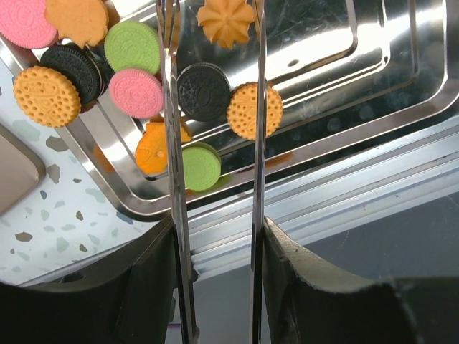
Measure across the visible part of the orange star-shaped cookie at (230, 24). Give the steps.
Real span ~ 3.8 cm
Opposite edges: (199, 24), (249, 24)
Span in pixels = 249 - 199 = 50 px
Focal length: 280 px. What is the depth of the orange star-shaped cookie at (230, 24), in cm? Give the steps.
Depth = focal length * real span / span in pixels = 280 * 3.8 / 50 = 21.3 cm
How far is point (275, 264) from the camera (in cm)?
9.7
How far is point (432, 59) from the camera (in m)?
0.229
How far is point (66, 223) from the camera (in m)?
0.308
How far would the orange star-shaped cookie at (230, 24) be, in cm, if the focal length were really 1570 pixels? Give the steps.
Depth = focal length * real span / span in pixels = 1570 * 3.8 / 50 = 119.3 cm
